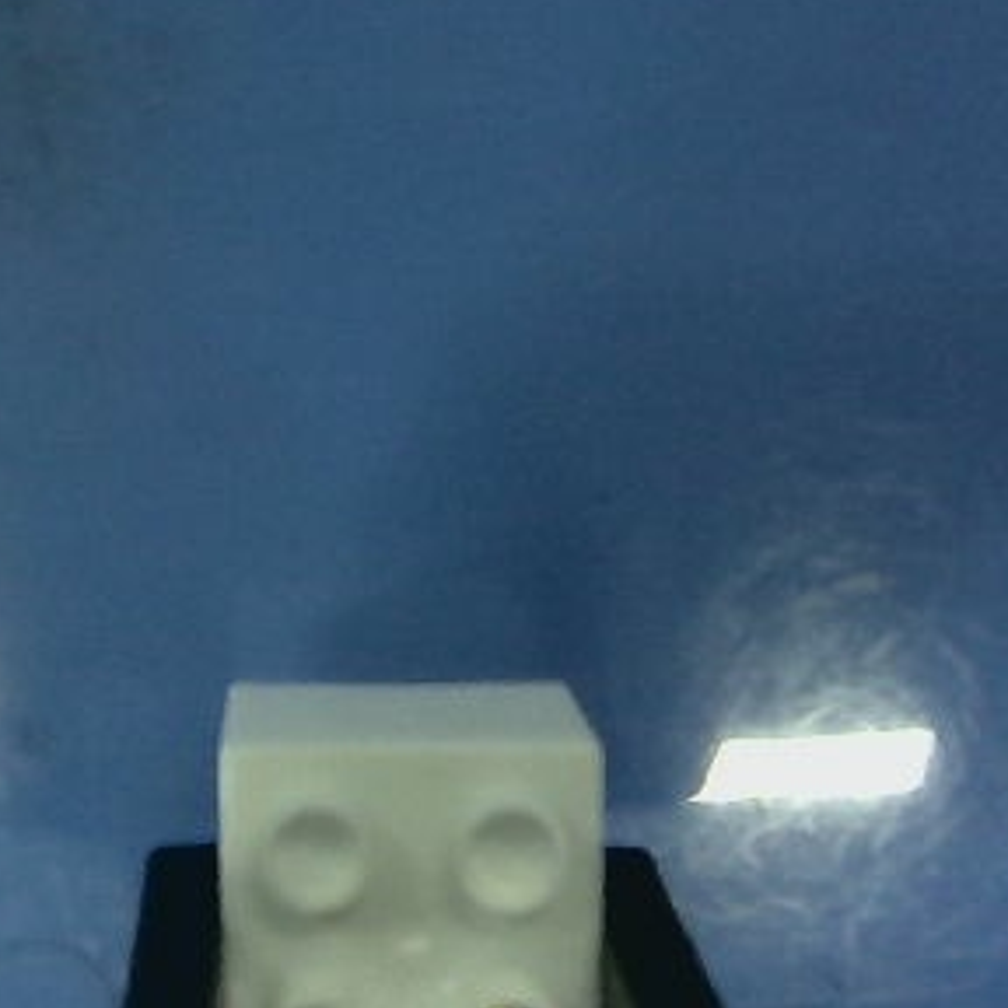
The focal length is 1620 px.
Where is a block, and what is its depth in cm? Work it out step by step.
Pixel: (407, 831)
Opposite edges: (222, 897), (600, 897)
Size in pixels = 600 − 222 = 378 px
Physical size ≈ 3.2 cm
Depth = focal length × physical size / size in pixels = 1620 × 3.2 / 378 = 13.7 cm
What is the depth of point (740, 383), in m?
0.152
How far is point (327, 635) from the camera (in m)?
0.154
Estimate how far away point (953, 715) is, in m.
0.157
